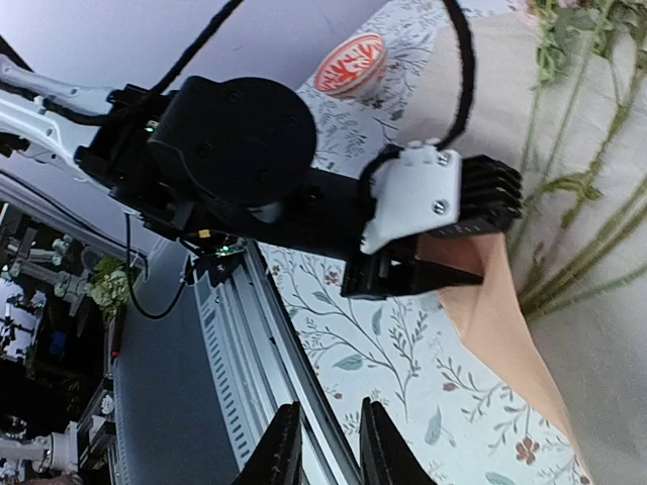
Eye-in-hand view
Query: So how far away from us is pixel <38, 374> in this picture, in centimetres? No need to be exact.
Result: That's 215 centimeters.
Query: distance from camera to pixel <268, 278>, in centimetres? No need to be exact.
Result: It's 43 centimeters away.
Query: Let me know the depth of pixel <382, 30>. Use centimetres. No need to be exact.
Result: Roughly 51 centimeters from the viewpoint.
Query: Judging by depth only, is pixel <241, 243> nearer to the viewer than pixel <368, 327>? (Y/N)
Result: N
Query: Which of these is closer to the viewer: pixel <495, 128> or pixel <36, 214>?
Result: pixel <495, 128>
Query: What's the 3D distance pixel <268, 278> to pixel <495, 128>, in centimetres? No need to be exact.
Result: Looks like 31 centimeters.
